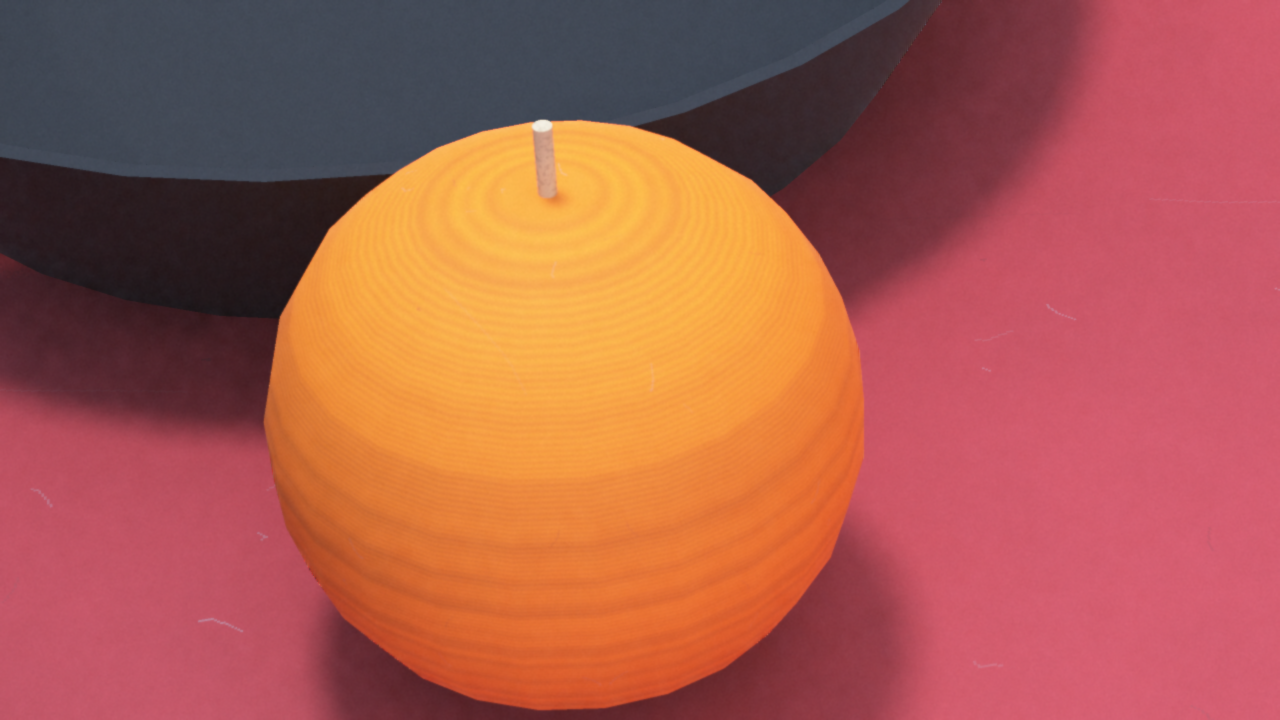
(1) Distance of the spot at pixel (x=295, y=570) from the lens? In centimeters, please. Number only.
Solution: 42.6
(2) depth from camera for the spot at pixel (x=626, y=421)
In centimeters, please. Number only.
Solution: 35.5
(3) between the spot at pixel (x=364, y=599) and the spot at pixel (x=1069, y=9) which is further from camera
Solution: spot at pixel (x=1069, y=9)
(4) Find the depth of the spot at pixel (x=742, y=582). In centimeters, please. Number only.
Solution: 36.8
